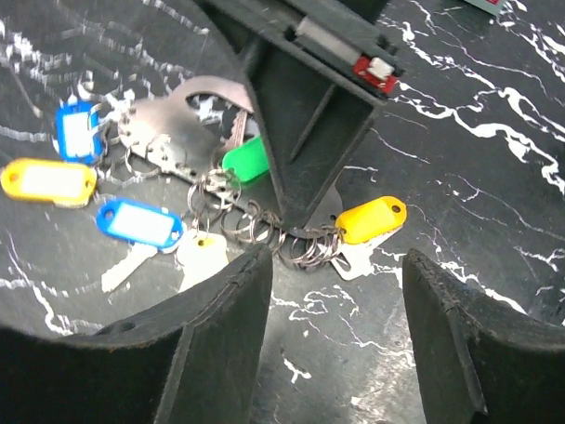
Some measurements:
Someone directly behind the camera, looking where it looks, wants to face the yellow-tagged key near 377,217. Should they turn right or left?

Right.

Left or right: which direction should I push the blue-tagged key near 79,142 to close its gap with the photo's centre line?

Right.

Suppose the blue-tagged key near 79,142 was accidentally set down in the yellow-tagged key near 377,217's spot. To return it, should it go left or right in this view?

Left.

